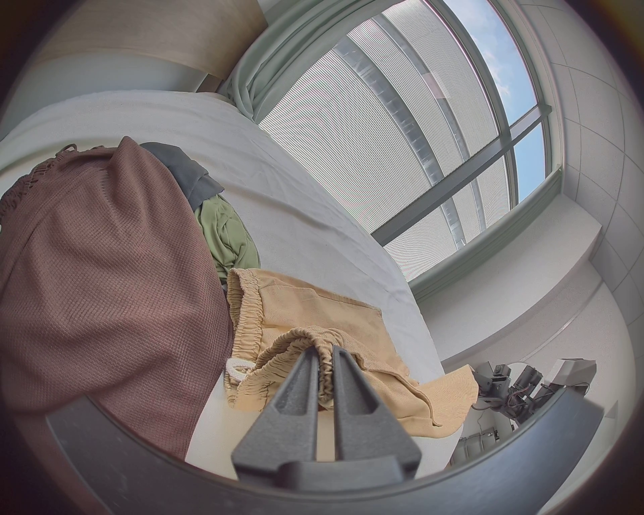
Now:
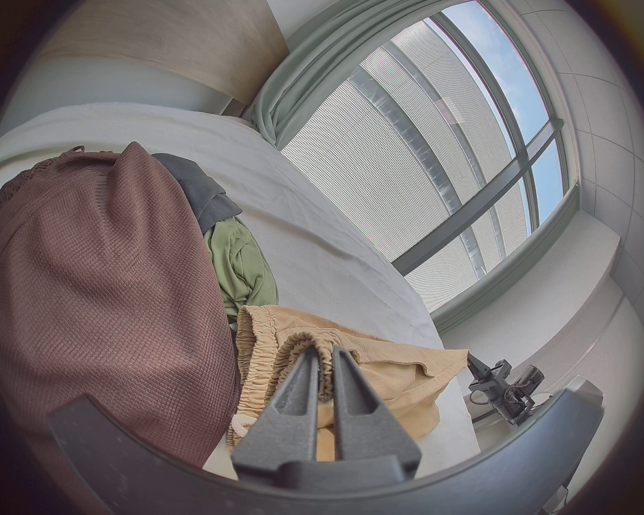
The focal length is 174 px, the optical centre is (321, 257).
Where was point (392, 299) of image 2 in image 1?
[369, 267]
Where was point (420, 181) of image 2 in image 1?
[399, 154]
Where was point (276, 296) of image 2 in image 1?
[258, 261]
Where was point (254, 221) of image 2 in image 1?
[235, 196]
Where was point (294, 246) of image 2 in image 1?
[273, 218]
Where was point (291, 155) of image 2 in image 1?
[269, 127]
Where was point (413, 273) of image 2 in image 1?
[393, 242]
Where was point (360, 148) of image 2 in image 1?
[339, 120]
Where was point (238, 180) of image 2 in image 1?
[218, 159]
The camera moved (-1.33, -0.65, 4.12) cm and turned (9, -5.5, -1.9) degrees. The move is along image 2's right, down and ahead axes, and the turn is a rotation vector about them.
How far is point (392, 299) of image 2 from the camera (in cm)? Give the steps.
In image 1: (369, 267)
Lens distortion: small
Corrected for the turn = (369, 267) rotated by (-9, 5.5, 1.9) degrees = (388, 298)
Parallax in x = 388 − 392 = -4 px, too small to triangulate
Depth ≈ 67.8 cm
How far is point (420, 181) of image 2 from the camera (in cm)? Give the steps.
In image 1: (399, 154)
Lens distortion: too large to triangulate
Depth ≈ 109.9 cm
